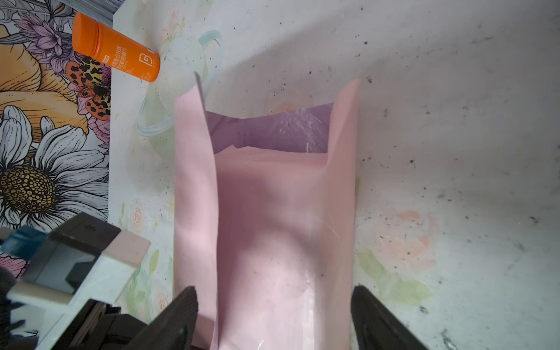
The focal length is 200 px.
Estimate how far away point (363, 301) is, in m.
0.082
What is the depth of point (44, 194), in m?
0.466
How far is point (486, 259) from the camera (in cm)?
12.6
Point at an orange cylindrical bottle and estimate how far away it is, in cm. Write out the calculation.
Pixel: (98, 41)
Edges: (107, 64), (122, 34)
Size in the image = sqrt((122 - 107)**2 + (64 - 34)**2) = 34 px
True size ~ 5.2 cm
Depth = focal length * true size / size in the image = 200 * 5.2 / 34 = 30.6 cm
